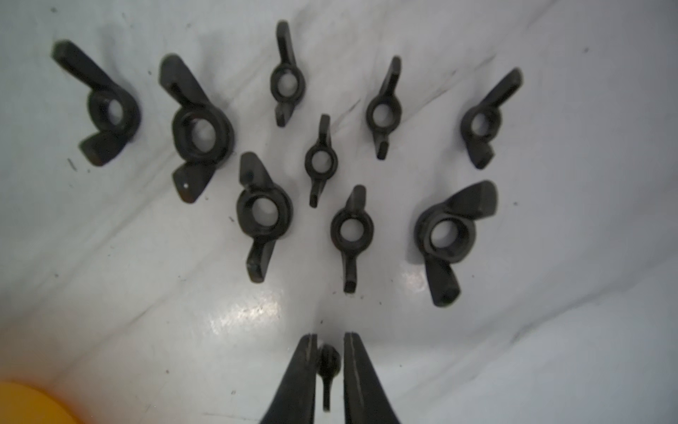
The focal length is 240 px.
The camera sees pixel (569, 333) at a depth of 9.6 cm.
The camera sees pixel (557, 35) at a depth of 7.6 cm.
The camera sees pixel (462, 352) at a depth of 10.0 cm.
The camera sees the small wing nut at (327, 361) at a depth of 9.9 cm.
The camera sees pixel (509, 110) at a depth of 8.1 cm.
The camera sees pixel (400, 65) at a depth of 7.0 cm.
